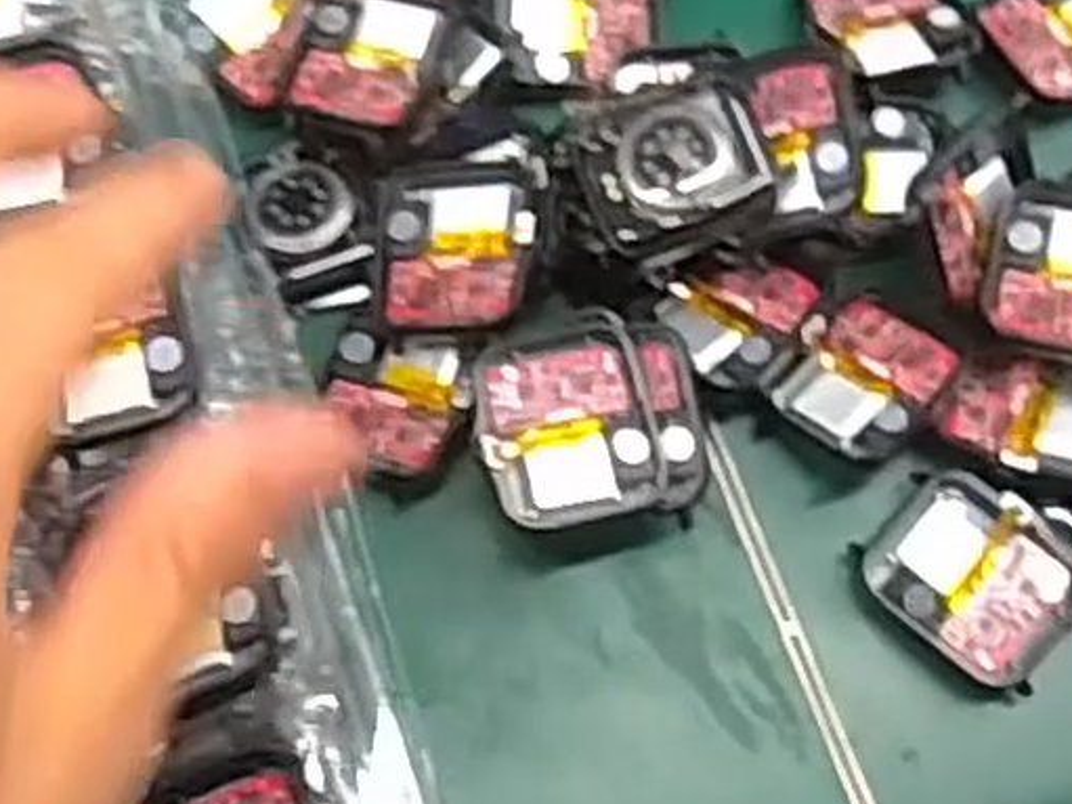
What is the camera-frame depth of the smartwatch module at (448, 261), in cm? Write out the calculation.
Edge pixels: (459, 167), (459, 335)
Physical size across the view ≈ 3.9 cm
Apparent size = 335 - 167 = 168 px
Focal length ≈ 1490 px
Distance from the camera = focal length × physical size / apparent size = 1490 × 3.9 / 168 = 34.6 cm
